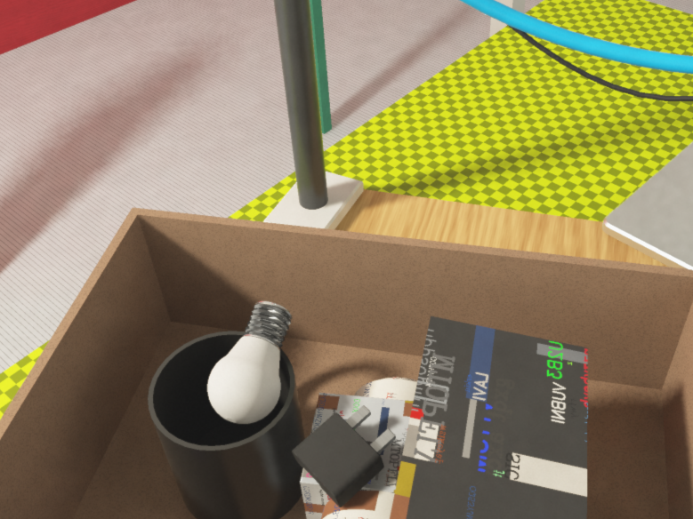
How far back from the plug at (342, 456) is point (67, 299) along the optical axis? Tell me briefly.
Around 141.9cm deeper.
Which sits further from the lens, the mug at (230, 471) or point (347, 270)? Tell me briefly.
Probably point (347, 270).
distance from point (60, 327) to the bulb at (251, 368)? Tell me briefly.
Looks like 13.2cm.
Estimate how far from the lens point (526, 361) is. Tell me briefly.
Looks like 48.2cm.
